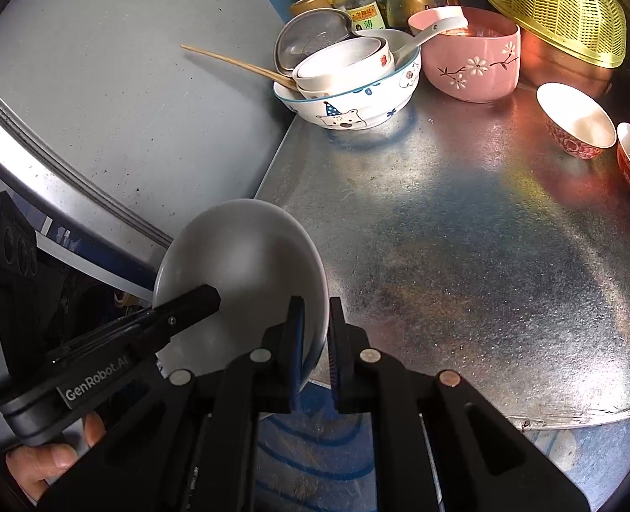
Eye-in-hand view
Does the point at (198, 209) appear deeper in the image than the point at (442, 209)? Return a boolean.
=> True
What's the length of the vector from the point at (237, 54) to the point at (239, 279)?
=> 38.4 cm
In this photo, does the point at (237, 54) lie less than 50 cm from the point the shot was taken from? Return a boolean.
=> True
